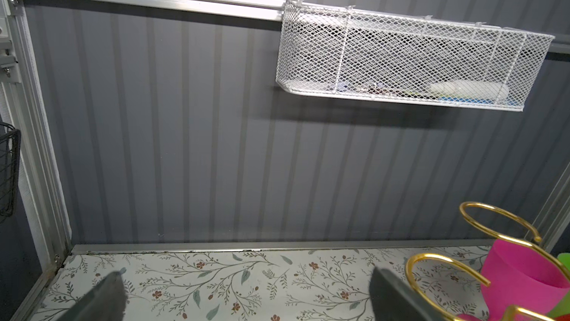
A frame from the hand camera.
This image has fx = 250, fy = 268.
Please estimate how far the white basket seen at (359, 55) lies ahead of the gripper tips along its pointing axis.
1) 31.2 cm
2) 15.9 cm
1
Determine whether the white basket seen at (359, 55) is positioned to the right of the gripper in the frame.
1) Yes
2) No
1
